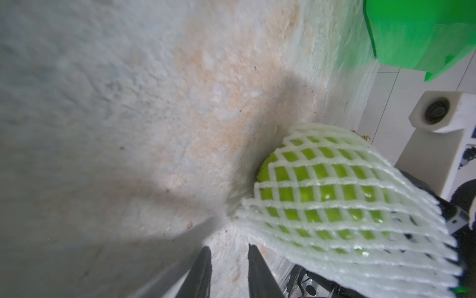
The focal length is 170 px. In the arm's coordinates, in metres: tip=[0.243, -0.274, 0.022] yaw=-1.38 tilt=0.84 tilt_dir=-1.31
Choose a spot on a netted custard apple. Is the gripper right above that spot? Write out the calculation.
Netted custard apple: pixel (321, 193)
Going straight down, the gripper lands at: (220, 241)
Offset right in the image ≈ 0.028 m
Offset up in the image ≈ 0.036 m
Image right, in the arm's axes = (cos(yaw), sin(yaw)) = (cos(-1.38), sin(-1.38)) = (0.190, -0.982)
Image up, in the arm's axes = (-sin(yaw), cos(yaw)) = (0.982, 0.190)
Move = offset right × image right + offset up × image up = 0.028 × (0.190, -0.982) + 0.036 × (0.982, 0.190) = (0.041, -0.021) m
Goal = tip + move = (0.243, -0.274) + (0.041, -0.021) = (0.284, -0.295) m
Distance to move = √(0.041² + (-0.021)²) = 0.046 m
Lined up (within 0.02 m)? 0.046 ≥ 0.02, so no
